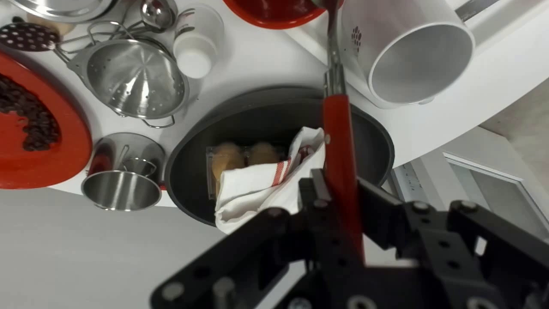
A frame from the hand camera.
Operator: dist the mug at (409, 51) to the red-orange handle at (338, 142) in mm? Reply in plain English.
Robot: The distance is about 195 mm.
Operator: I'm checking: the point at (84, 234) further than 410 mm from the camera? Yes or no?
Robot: yes
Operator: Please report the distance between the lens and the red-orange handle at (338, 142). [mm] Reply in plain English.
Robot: The camera is 152 mm from the red-orange handle at (338, 142).
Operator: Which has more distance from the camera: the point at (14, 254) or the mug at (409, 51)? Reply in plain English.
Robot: The point at (14, 254).
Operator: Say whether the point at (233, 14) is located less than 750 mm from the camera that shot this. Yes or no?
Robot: yes
